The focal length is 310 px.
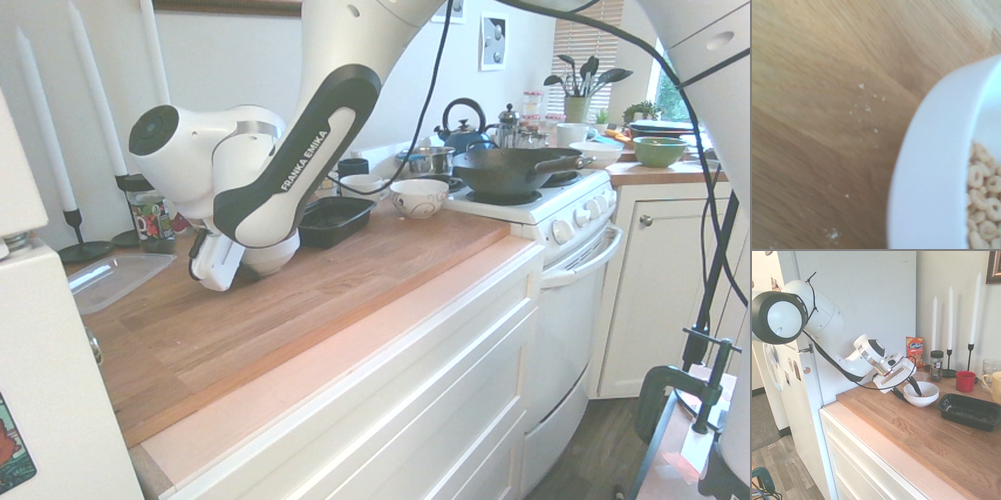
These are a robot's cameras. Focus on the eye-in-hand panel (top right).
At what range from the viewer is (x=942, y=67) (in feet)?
0.615

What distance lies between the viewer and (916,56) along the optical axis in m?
0.175

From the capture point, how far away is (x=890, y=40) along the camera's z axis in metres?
0.164

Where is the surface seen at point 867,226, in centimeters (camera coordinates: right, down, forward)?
(-0.4, 4.5, 13.9)

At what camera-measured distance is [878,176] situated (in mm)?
146

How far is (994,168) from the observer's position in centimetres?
17.3

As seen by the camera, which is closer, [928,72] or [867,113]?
[867,113]

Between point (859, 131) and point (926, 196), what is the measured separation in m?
0.068

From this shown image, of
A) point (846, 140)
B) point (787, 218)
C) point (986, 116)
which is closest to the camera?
point (787, 218)

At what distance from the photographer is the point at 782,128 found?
0.122m

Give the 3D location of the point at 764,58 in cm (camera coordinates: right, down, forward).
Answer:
(-4.2, -2.5, 12.2)

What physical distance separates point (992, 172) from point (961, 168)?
106mm

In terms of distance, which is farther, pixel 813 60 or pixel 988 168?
pixel 988 168

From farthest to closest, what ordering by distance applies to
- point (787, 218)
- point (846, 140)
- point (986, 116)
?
1. point (986, 116)
2. point (846, 140)
3. point (787, 218)

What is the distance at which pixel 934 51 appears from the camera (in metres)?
0.186

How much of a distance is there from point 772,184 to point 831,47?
6.3 cm

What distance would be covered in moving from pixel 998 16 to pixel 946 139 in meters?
0.194

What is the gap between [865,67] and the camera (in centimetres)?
15.1

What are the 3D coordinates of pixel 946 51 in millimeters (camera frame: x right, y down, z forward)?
(43, -45, 193)

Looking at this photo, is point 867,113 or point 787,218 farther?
point 867,113

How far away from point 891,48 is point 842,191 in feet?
0.254

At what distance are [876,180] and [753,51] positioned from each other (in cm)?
7.4

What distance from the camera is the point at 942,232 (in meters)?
0.074
